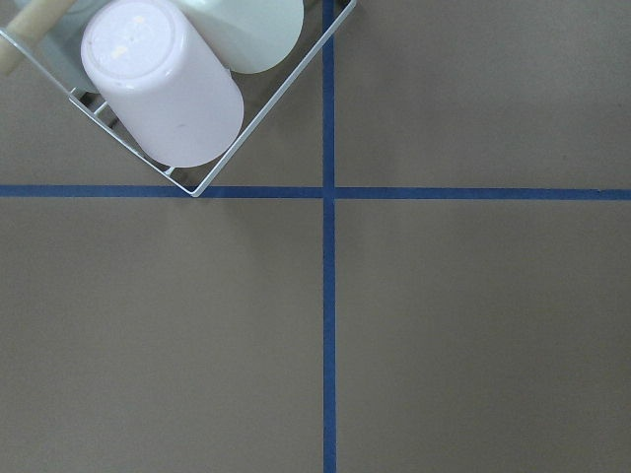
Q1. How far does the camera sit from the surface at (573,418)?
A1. Approximately 37.6 cm.

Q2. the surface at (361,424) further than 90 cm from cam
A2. no

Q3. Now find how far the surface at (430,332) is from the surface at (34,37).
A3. I get 33.0 cm.

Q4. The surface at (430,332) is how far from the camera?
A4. It's about 37.9 cm away.

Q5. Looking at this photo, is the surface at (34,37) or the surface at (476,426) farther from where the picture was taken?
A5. The surface at (476,426), it's more distant.

